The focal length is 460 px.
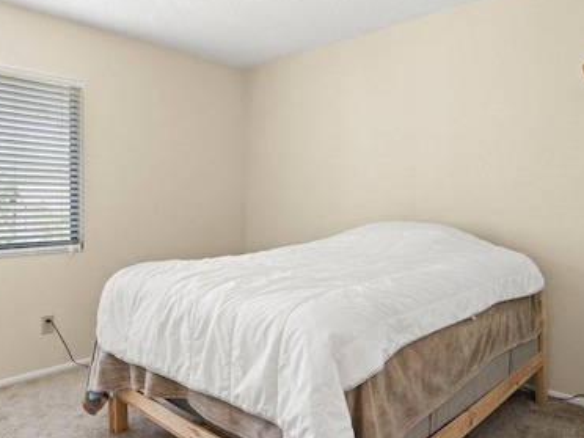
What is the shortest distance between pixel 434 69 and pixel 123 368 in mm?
2585

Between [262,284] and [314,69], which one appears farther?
[314,69]

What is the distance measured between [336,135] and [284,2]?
44.5 inches

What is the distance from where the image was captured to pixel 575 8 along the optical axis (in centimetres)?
258

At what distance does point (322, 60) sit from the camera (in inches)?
144

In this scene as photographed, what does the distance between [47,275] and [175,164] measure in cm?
126

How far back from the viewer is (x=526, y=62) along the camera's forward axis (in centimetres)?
274

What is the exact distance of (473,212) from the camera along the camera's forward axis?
2978mm

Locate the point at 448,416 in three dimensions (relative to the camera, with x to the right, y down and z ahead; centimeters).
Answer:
(57, 73, 181)

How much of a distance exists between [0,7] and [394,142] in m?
2.68

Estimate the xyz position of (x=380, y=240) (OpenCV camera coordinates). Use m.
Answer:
(0.51, 0.12, 2.79)

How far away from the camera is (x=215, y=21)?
3027mm

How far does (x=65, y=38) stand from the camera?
2.89m

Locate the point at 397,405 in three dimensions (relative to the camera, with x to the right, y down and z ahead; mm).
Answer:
(319, 572, 1480)

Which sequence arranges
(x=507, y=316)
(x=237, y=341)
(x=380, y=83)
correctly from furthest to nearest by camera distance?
(x=380, y=83), (x=507, y=316), (x=237, y=341)

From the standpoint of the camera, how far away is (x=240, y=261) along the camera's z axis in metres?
2.24

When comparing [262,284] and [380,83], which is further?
[380,83]

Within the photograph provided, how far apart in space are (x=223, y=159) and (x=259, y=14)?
54.8 inches

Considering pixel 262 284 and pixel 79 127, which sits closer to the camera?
pixel 262 284

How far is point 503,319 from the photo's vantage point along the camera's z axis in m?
2.17

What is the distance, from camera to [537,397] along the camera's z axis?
264 cm

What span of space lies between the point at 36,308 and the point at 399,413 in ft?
7.84

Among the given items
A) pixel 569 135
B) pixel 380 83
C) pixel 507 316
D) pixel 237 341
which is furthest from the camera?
pixel 380 83
